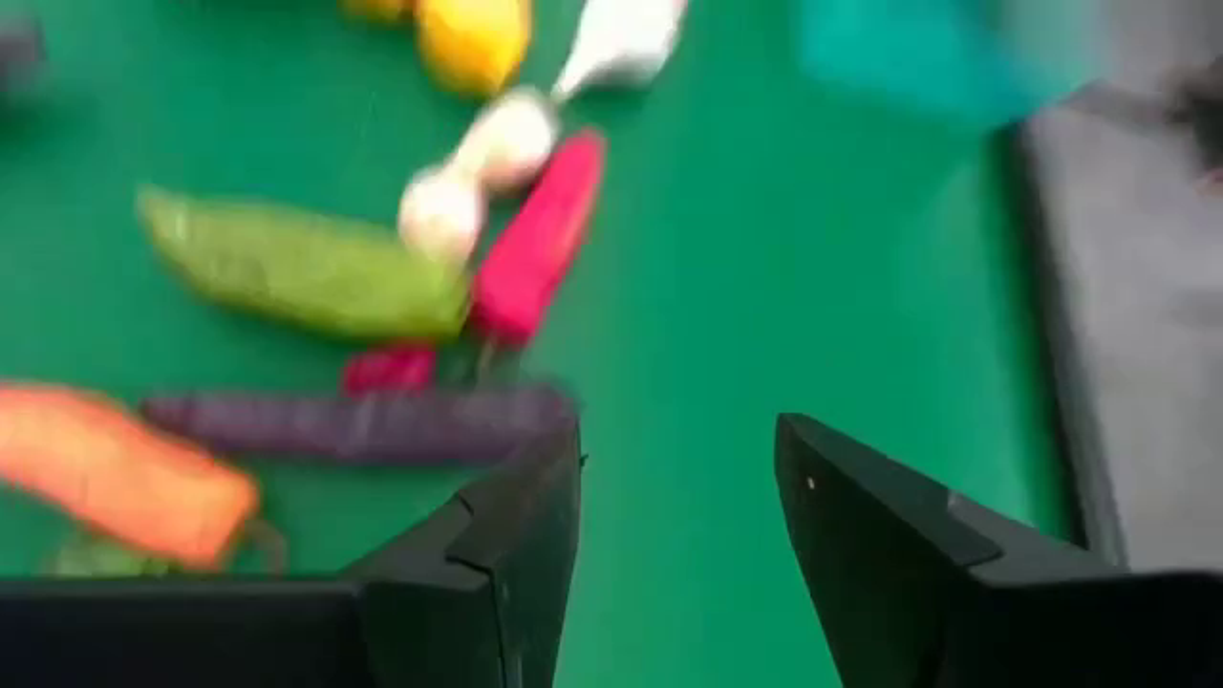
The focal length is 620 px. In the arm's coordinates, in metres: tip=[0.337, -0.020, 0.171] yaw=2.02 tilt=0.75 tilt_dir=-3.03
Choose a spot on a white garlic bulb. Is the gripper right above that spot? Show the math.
White garlic bulb: at (444, 197)
Spot straight below the gripper: (508, 514)
Offset right in the picture ≈ -0.041 m
Offset up in the picture ≈ 0.134 m
Picture right, in the arm's axes = (cos(yaw), sin(yaw)) = (cos(2.02), sin(2.02)) = (-0.434, 0.901)
Picture up, in the arm's axes = (-sin(yaw), cos(yaw)) = (-0.901, -0.434)
Move = offset right × picture right + offset up × picture up = -0.041 × (-0.434, 0.901) + 0.134 × (-0.901, -0.434) = (-0.103, -0.095) m
Target = tip + move = (0.337, -0.020) + (-0.103, -0.095) = (0.234, -0.115) m
Length of the move = √((-0.103)² + (-0.095)²) = 0.140 m
Lined up (within 0.02 m)? 0.140 ≥ 0.02, so no
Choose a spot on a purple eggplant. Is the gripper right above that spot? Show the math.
Purple eggplant: at (440, 427)
Spot straight below the gripper: (508, 514)
Offset right in the picture ≈ -0.033 m
Offset up in the picture ≈ 0.031 m
Picture right, in the arm's axes = (cos(yaw), sin(yaw)) = (cos(2.02), sin(2.02)) = (-0.434, 0.901)
Picture up, in the arm's axes = (-sin(yaw), cos(yaw)) = (-0.901, -0.434)
Move = offset right × picture right + offset up × picture up = -0.033 × (-0.434, 0.901) + 0.031 × (-0.901, -0.434) = (-0.014, -0.043) m
Target = tip + move = (0.337, -0.020) + (-0.014, -0.043) = (0.323, -0.063) m
Length of the move = √((-0.014)² + (-0.043)²) = 0.045 m
Lined up (within 0.02 m)? 0.045 ≥ 0.02, so no
